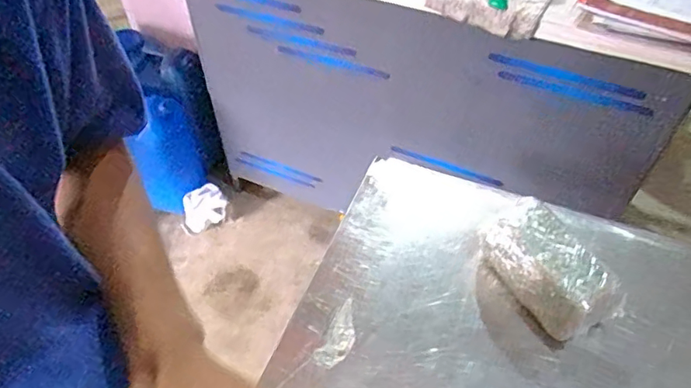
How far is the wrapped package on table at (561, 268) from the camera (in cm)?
65.1
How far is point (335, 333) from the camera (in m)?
0.637
